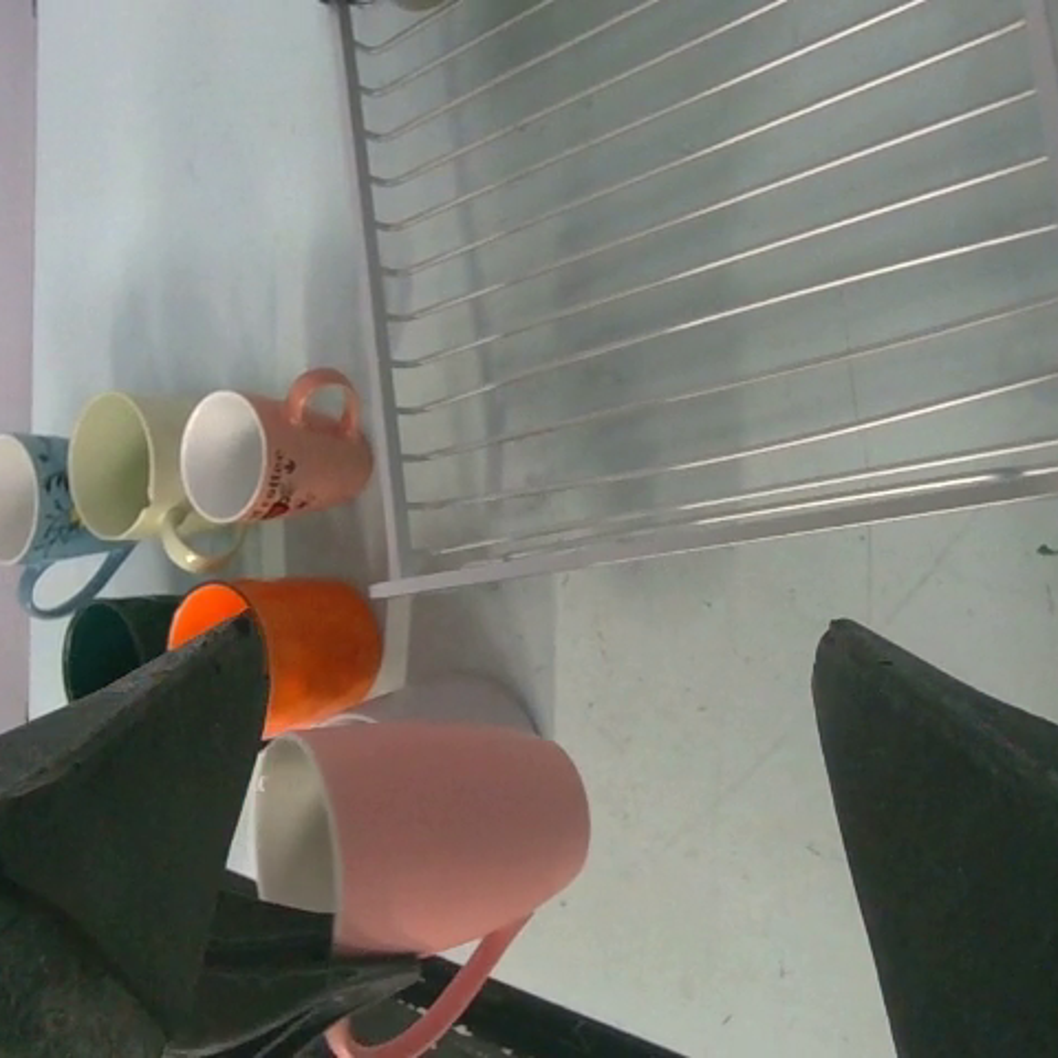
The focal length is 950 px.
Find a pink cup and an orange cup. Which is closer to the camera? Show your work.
Pink cup: pixel (419, 816), depth ≈ 30.4 cm
Orange cup: pixel (316, 622), depth ≈ 51.3 cm
Compare the depths: 30.4 < 51.3
Closer: pink cup
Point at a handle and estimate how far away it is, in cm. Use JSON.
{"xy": [483, 959], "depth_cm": 34.3}
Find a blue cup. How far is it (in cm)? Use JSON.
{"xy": [29, 530], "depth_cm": 57.0}
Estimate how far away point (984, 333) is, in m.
0.366
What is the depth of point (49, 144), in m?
0.746
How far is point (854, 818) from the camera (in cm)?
12.9
